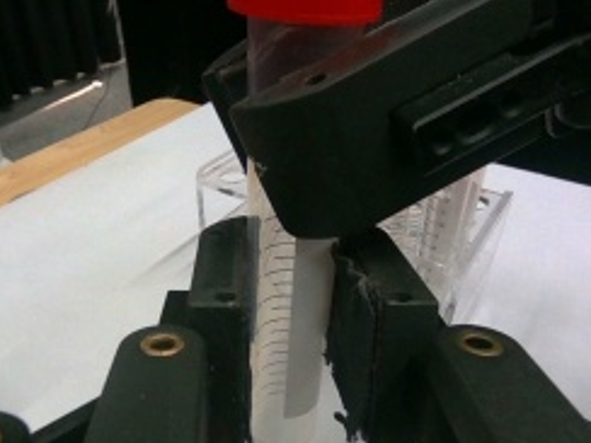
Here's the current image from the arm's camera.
Question: Please report the distance between the lens and point [357, 248].
Answer: ~3 inches

Question: Camera-to-point [282, 13] range?
Answer: ~3 inches

Question: How far from the camera would you say point [214, 265] is?
Answer: ~3 inches

Question: Estimate, in the real 3D scene, the distance from point [567, 301] to point [214, 265].
Answer: ~12 inches

Question: Roughly how far is point [471, 395] from point [357, 248] in the actual scene?
Answer: ~1 inch

Question: What's the depth to point [98, 100]?
Answer: ~86 inches

Question: Camera distance of point [567, 301]?
Answer: ~13 inches

